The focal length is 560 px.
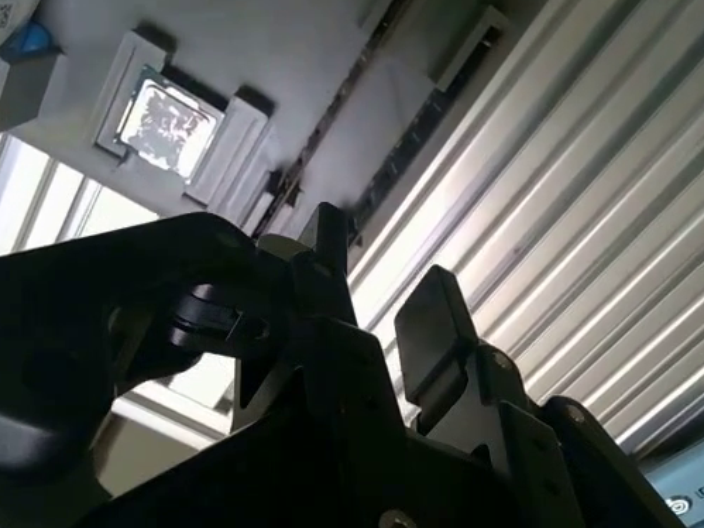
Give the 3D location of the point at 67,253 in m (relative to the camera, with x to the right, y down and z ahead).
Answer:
(-0.044, -0.002, 0.087)

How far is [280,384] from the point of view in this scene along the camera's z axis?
0.311ft

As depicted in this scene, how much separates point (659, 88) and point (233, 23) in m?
0.187

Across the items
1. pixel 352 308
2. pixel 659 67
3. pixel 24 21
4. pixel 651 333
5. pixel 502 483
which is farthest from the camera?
pixel 651 333

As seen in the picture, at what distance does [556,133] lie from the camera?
10.11 inches

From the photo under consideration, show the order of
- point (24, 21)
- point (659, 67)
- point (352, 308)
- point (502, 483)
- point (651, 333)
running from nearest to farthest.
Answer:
point (502, 483), point (352, 308), point (24, 21), point (659, 67), point (651, 333)

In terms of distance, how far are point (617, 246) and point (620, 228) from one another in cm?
1.0

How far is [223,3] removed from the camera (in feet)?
0.747

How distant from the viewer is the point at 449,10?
22.7cm

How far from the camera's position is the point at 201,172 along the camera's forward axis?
0.250 metres

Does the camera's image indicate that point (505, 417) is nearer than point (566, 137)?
Yes

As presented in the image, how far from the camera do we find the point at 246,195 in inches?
10.23

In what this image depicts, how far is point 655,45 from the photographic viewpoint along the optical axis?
23.9 centimetres

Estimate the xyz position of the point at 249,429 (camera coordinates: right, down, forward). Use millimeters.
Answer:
(-15, 24, 78)

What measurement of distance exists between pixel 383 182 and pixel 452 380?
155 mm

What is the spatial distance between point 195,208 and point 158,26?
0.256 feet

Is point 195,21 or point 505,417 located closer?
point 505,417

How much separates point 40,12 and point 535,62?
0.208 m

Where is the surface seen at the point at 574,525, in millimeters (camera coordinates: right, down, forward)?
(31, 36, 75)

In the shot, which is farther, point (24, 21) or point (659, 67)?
point (659, 67)

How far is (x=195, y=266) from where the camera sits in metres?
0.097

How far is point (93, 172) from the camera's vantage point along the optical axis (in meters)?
0.261
